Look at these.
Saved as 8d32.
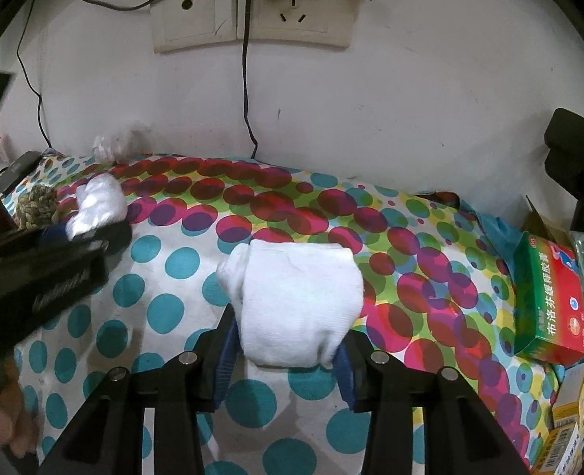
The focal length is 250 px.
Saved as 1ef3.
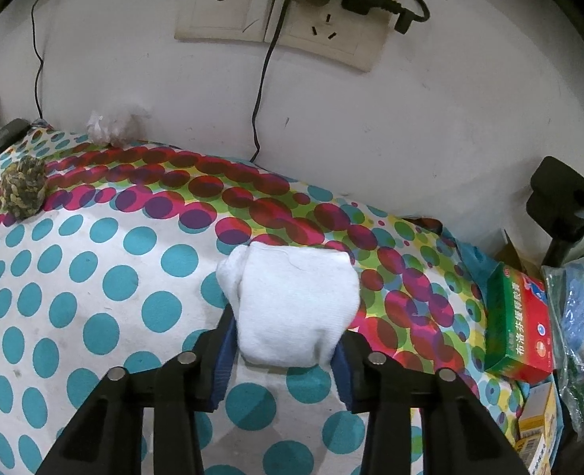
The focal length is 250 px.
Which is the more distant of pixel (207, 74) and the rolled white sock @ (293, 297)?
Pixel (207, 74)
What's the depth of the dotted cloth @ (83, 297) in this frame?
10.2 cm
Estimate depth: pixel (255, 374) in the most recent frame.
10.6 cm
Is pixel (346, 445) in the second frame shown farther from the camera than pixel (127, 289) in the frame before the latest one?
No
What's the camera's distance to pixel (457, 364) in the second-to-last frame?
10.7 cm
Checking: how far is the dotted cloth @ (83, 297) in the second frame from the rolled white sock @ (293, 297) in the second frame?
12.5 cm
